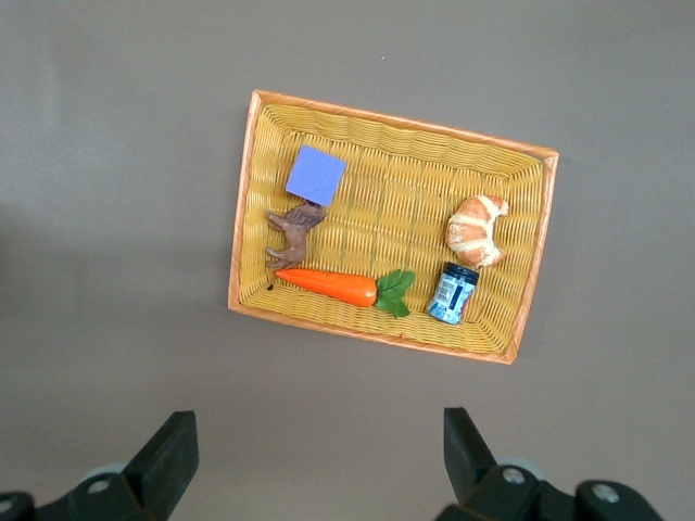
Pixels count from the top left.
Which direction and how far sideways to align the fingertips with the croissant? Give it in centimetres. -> 17.2 centimetres right
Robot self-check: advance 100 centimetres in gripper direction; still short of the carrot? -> Nope
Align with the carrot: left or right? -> Right
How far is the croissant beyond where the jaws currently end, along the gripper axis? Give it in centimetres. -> 39.7 centimetres
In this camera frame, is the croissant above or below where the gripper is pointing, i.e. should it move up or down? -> Up
